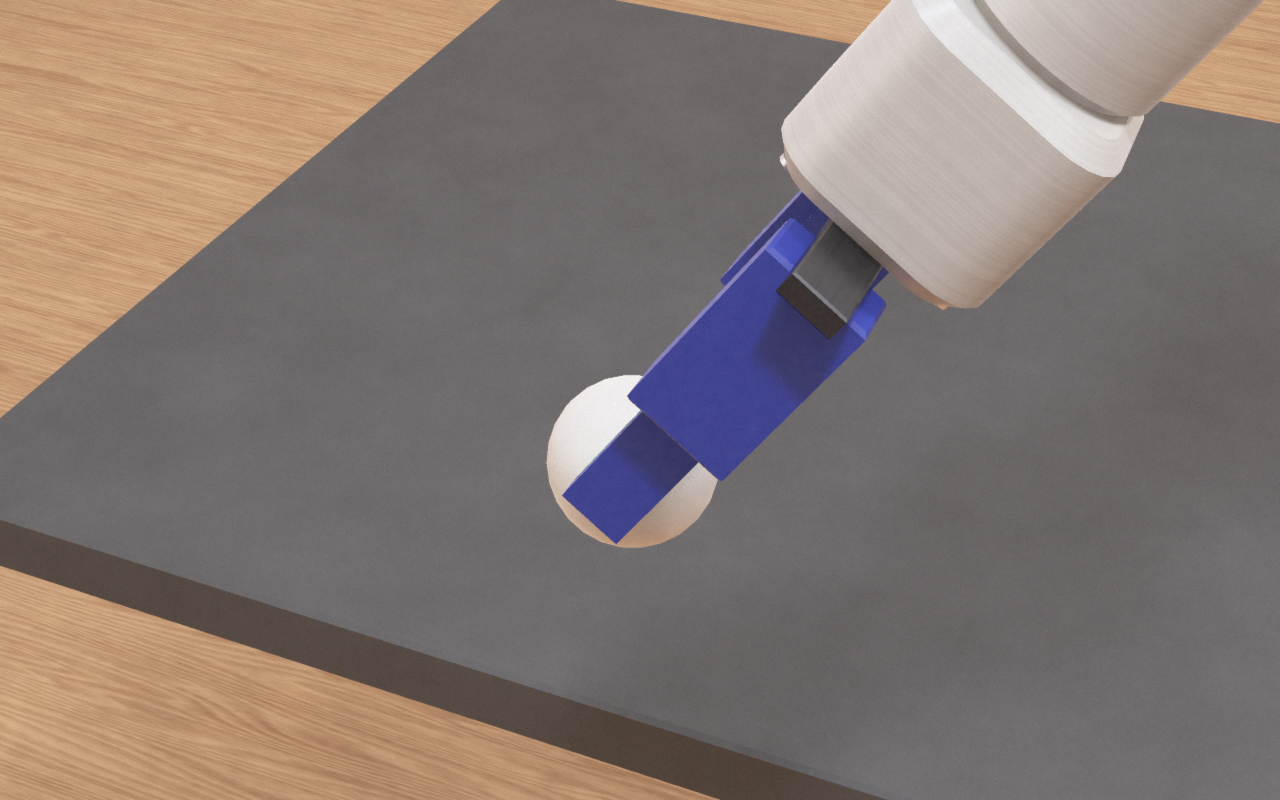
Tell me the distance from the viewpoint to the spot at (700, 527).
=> 850 mm
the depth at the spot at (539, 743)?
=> 1714 mm
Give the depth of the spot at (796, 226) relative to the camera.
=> 429 mm
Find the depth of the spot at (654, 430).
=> 457 mm
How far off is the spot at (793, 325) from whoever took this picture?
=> 423 mm
